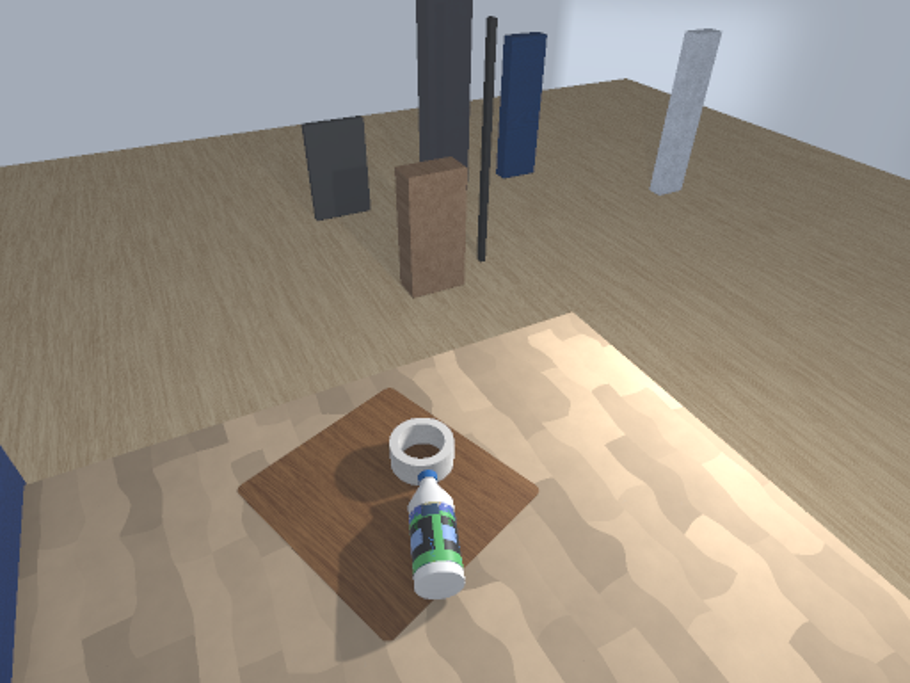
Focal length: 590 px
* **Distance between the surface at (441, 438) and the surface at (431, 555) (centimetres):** 24.3
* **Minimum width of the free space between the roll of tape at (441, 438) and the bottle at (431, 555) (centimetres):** 0.9
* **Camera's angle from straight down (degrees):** 52
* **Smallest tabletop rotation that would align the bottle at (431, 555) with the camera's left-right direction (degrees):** 83
